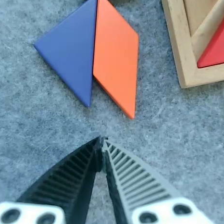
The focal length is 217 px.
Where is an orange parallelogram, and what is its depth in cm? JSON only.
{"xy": [116, 56], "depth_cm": 12.2}
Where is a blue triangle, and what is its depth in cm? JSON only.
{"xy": [71, 49], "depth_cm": 12.0}
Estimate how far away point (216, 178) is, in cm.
13.3
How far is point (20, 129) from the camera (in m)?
0.125
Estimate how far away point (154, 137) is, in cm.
13.1
